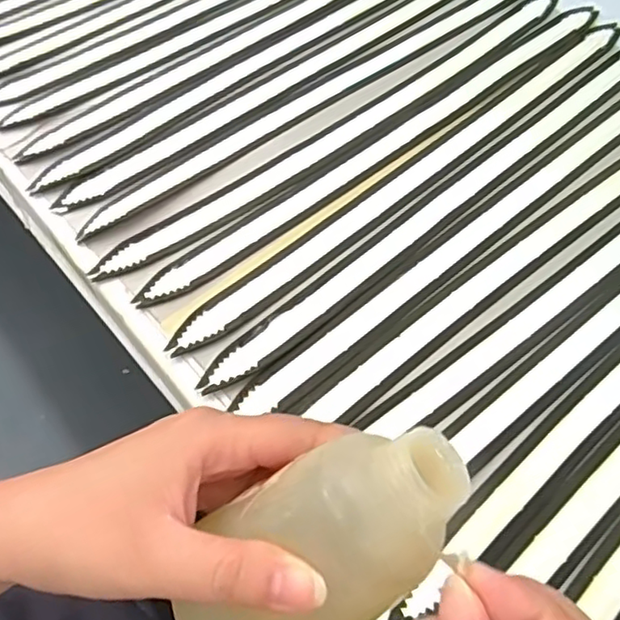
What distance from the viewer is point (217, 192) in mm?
552

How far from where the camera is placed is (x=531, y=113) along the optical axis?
0.586m

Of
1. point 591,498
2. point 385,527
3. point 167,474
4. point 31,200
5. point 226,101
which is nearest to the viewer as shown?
point 385,527

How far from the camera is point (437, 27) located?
0.657 meters

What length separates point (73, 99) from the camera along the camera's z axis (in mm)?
614

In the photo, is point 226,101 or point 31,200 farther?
point 226,101

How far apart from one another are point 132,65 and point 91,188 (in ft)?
0.555

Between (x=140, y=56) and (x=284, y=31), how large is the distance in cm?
15.3

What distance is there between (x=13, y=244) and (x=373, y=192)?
1512 mm

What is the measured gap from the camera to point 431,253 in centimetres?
51.5

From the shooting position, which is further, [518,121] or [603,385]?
[518,121]

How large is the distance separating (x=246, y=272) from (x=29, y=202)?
8.19 inches

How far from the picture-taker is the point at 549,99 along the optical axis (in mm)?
594

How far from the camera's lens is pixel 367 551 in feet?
0.625

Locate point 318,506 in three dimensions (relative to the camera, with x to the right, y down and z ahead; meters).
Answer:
(0.003, 0.062, 0.197)

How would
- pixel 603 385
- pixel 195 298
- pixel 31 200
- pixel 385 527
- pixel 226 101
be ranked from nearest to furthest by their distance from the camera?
pixel 385 527 → pixel 603 385 → pixel 195 298 → pixel 31 200 → pixel 226 101

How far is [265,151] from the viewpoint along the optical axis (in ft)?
1.901

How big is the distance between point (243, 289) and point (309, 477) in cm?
30.8

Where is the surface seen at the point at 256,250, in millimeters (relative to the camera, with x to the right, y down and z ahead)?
(-45, -49, 521)

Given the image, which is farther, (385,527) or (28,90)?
(28,90)

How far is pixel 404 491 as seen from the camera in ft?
0.624

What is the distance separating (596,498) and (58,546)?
1.109 ft

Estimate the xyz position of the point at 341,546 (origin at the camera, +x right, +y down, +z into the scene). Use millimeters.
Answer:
(10, 73, 193)
